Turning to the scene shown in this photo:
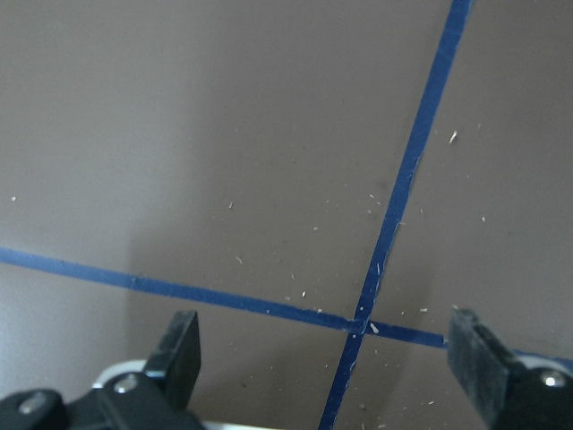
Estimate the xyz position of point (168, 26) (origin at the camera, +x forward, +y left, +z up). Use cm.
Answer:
(21.5, 6.2, 9.8)

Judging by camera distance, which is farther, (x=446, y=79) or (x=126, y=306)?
(x=126, y=306)

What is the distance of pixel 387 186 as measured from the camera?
0.238 metres

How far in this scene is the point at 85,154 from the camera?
0.766ft

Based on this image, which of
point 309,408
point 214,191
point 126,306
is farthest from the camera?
point 309,408

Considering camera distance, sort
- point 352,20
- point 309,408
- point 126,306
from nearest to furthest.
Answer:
point 352,20 → point 126,306 → point 309,408

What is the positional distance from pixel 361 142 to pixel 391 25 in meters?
0.061

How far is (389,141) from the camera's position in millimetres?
231

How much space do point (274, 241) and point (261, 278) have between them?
25 millimetres

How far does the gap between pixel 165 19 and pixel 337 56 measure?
0.091 metres

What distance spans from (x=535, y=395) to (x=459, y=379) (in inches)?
1.46

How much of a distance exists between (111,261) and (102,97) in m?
0.096

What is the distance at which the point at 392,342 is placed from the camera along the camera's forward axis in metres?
0.268

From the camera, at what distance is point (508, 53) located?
21.8 centimetres

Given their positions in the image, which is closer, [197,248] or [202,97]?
[202,97]

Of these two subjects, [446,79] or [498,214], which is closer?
[446,79]

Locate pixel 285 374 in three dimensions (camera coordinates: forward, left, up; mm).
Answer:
(276, 2, -105)

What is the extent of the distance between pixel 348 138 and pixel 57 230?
17.9 centimetres

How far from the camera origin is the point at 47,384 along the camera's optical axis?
27.7 cm

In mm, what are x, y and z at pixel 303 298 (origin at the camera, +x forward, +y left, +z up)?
(259, -9, -51)

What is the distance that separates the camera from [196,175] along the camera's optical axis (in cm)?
23.6

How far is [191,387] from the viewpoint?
0.415 feet

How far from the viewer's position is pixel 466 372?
122mm
